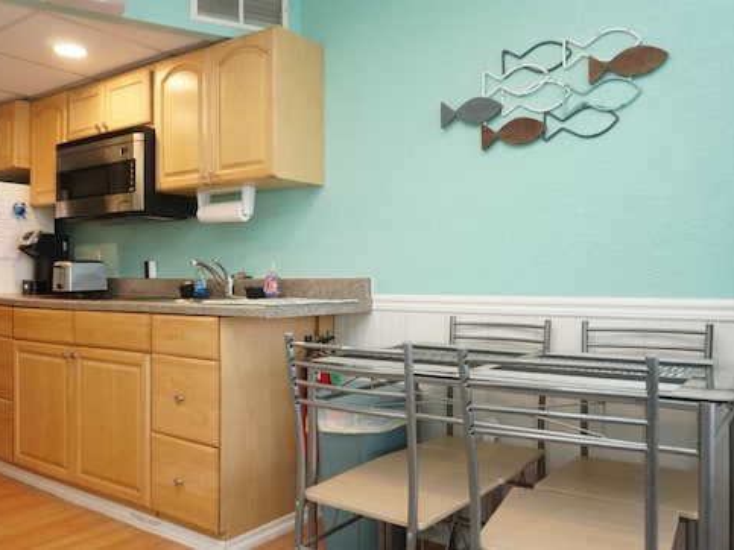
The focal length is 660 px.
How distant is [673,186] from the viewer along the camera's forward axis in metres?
2.14

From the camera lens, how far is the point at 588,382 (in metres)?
1.54

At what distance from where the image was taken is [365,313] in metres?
2.81

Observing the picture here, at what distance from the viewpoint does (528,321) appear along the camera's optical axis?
94.7 inches

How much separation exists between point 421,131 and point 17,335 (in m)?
2.18

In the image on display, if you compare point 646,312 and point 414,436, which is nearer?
point 414,436

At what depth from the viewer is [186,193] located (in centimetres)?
327

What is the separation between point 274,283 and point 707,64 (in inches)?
72.3

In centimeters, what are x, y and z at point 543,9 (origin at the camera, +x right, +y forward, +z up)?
(62, 238, 94)

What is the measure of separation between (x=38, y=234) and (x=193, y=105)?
1.53m

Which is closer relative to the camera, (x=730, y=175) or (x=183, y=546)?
(x=730, y=175)

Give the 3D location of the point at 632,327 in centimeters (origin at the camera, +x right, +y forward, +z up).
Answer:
(86, 219, -17)

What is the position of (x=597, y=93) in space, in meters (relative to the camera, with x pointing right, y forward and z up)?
(0.77, 2.26, 0.61)

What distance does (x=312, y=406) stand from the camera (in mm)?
1805

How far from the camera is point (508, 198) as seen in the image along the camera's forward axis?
2.45 m

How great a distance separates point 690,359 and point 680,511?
528 millimetres

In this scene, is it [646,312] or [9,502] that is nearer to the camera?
[646,312]

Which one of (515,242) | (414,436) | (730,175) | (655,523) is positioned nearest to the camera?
(655,523)

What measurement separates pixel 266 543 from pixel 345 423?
2.25ft

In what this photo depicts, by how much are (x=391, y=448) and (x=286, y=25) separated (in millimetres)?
1903

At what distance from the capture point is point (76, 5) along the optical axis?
97.1 inches

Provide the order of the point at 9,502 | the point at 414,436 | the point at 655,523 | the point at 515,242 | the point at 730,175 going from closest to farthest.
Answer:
the point at 655,523, the point at 414,436, the point at 730,175, the point at 515,242, the point at 9,502

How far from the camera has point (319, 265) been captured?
9.67ft
